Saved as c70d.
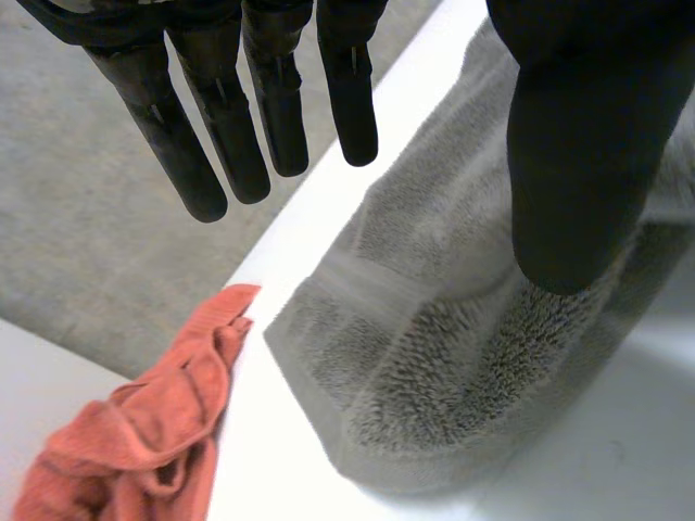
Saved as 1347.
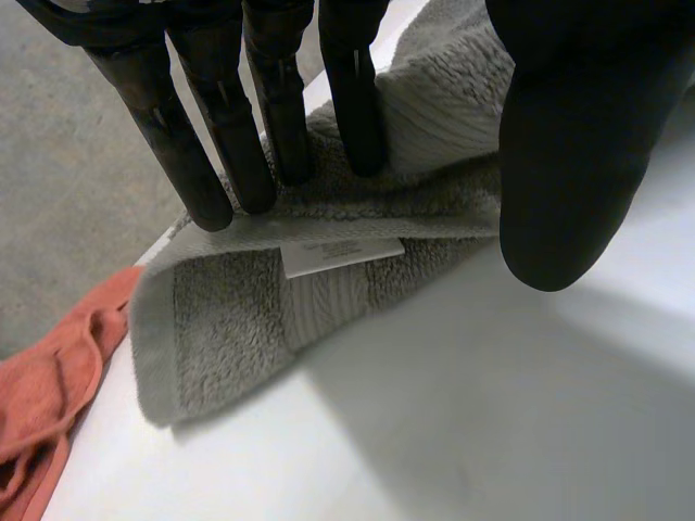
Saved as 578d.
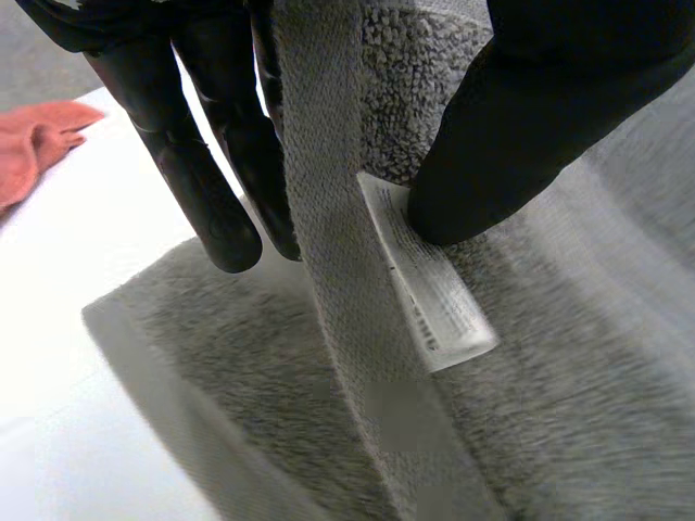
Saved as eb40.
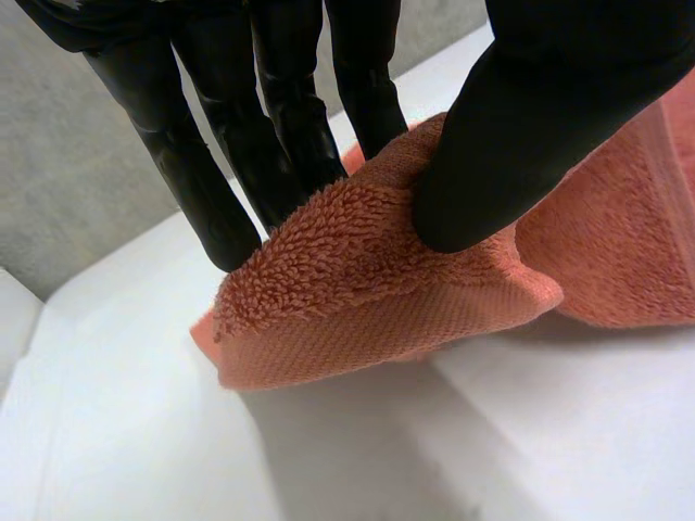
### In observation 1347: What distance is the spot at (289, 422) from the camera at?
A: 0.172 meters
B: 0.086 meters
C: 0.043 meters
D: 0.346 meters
A

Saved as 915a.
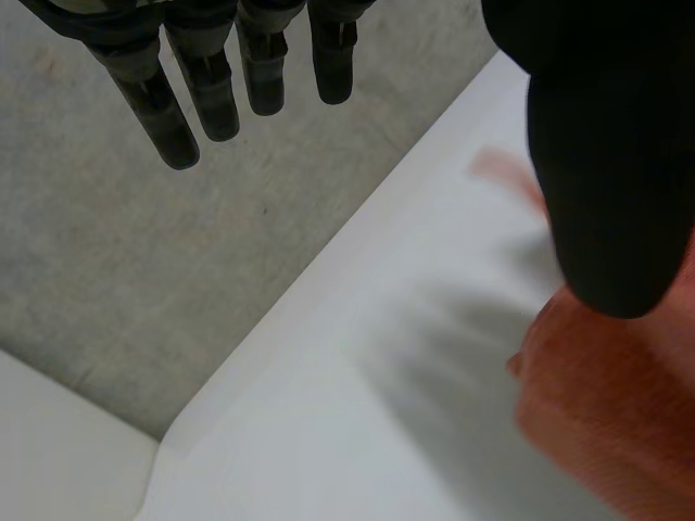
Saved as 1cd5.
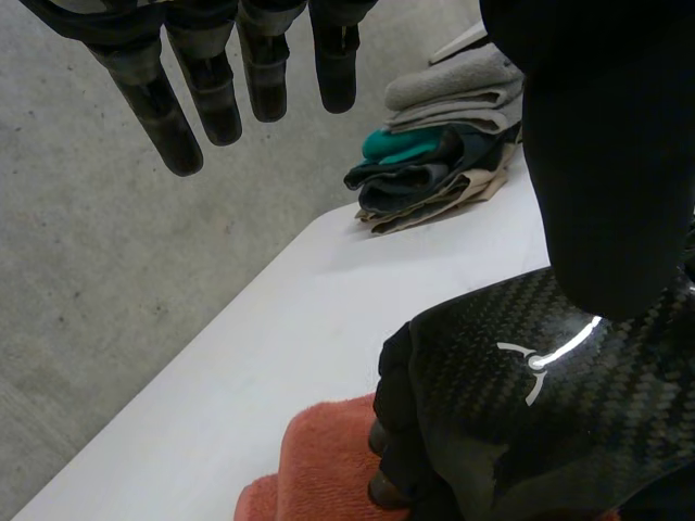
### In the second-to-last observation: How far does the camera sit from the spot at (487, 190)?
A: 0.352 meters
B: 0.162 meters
A

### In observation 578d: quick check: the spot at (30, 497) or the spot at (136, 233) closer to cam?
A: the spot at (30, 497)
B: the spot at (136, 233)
A

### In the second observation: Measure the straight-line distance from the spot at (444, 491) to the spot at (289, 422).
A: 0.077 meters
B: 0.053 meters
A

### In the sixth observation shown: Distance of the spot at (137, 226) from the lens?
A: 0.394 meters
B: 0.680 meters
B

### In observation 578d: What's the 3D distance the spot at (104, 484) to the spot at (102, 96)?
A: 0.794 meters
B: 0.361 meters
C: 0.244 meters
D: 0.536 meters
D

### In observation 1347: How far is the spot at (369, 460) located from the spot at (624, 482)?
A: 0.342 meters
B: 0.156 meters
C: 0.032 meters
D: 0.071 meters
D

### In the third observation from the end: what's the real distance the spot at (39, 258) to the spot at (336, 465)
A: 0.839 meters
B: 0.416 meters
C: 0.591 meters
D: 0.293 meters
C

